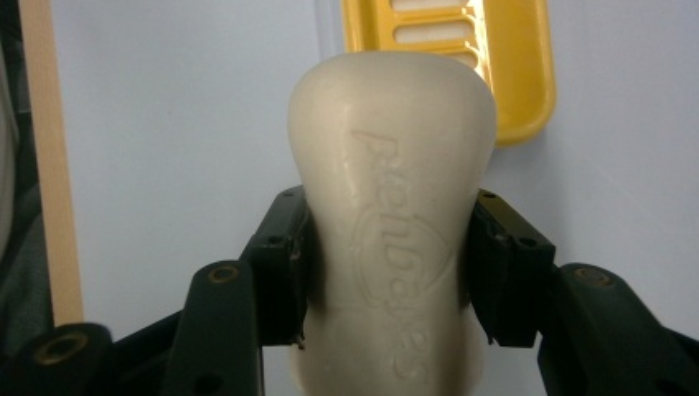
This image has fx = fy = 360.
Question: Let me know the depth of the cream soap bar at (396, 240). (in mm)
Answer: Roughly 67mm.

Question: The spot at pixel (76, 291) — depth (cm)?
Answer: Roughly 21.4cm.

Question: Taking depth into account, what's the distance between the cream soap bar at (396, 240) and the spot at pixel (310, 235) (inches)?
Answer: Roughly 0.8in.

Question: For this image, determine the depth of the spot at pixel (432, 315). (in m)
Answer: Roughly 0.069m.

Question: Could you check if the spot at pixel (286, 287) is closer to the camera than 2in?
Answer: No.

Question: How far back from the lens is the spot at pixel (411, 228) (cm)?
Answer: Roughly 6.7cm.

